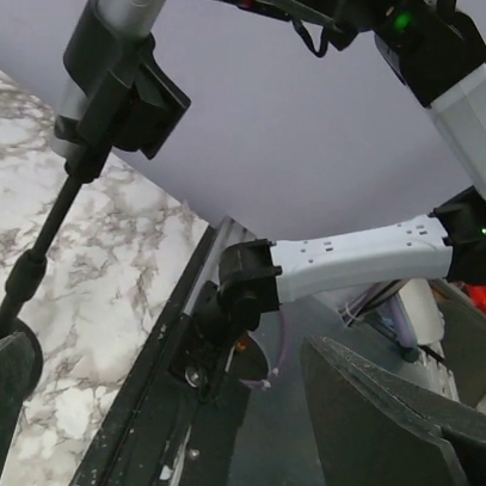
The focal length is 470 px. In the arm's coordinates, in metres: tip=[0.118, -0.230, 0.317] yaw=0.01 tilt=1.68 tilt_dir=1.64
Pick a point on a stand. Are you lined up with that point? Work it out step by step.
Stand: pixel (133, 110)
Where the gripper would land, going straight down: below the image
Error right in the image: about -0.028 m
Error up in the image: about 0.145 m
Image right, in the arm's axes = (cos(yaw), sin(yaw)) = (cos(0.01), sin(0.01)) = (1.000, 0.010)
Image up, in the arm's axes = (-sin(yaw), cos(yaw)) = (-0.010, 1.000)
Move = error right * image right + error up * image up = -0.028 * (1.000, 0.010) + 0.145 * (-0.010, 1.000) = (-0.029, 0.145) m
Target = tip + move = (0.118, -0.230) + (-0.029, 0.145) = (0.089, -0.085) m
Length of the move = sqrt((-0.029)^2 + 0.145^2) = 0.148 m
Lined up (within 0.02 m)? 0.148 >= 0.02, so no
